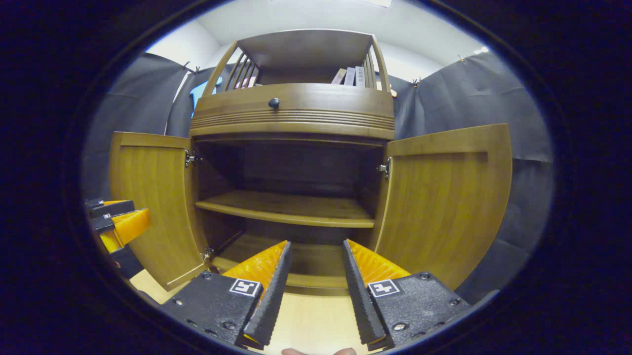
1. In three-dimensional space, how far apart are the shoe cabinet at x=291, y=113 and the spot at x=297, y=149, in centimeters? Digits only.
31.2
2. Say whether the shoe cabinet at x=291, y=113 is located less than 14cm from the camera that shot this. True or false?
false
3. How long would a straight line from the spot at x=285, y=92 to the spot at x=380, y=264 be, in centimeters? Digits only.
40.6
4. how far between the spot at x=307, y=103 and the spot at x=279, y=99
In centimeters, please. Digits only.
7.2
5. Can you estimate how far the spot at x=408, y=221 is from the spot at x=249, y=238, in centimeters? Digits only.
69.2
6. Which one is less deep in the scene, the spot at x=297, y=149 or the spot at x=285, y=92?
spot at x=285, y=92
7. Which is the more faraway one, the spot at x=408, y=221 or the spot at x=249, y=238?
spot at x=249, y=238
